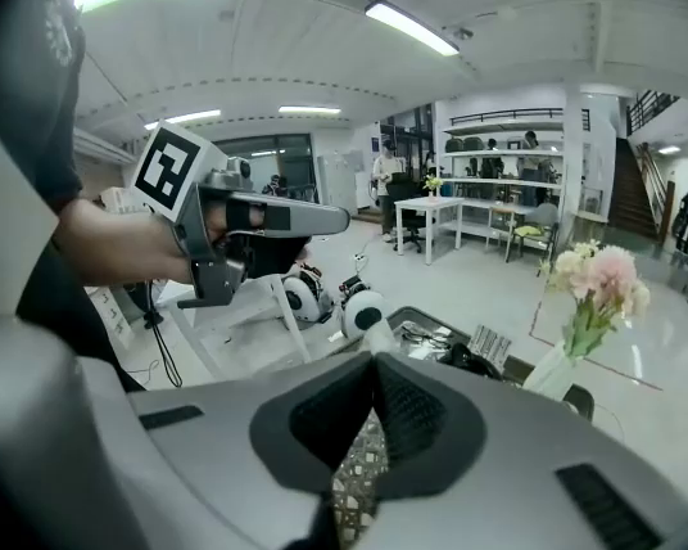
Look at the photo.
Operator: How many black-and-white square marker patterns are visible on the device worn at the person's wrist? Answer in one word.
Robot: One
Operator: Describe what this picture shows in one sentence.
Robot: A wide-angle view past a grey and black gripper shows a person's arm with a device bearing a black-and-white marker, a vase of pink and cream flowers, and a bright white room with shelves, a table, chairs and people in the background.
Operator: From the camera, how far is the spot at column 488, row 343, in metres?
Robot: The z-distance from the camera to the spot at column 488, row 343 is 0.35 m.
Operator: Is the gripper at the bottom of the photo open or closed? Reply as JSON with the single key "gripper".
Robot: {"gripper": "closed"}
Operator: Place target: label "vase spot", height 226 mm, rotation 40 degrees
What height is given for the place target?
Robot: 226 mm
